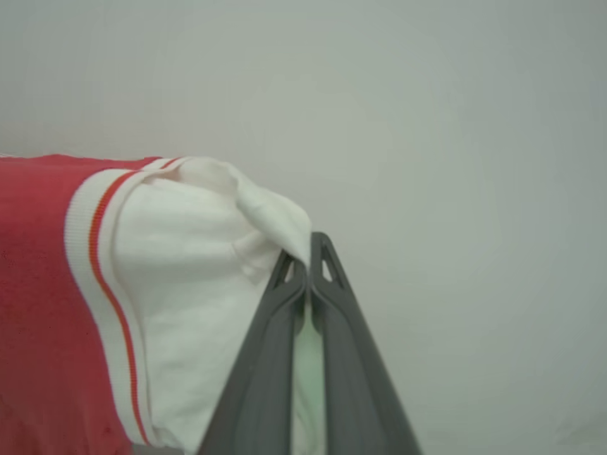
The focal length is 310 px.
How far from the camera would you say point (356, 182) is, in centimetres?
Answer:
Approximately 28.0 centimetres
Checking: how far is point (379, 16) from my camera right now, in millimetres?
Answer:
Approximately 223 millimetres
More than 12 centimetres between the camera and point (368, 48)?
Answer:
Yes
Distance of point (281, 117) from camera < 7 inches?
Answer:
No
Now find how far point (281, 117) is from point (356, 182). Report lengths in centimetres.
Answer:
Approximately 8.8 centimetres
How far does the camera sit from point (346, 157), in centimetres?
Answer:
Approximately 27.2 centimetres
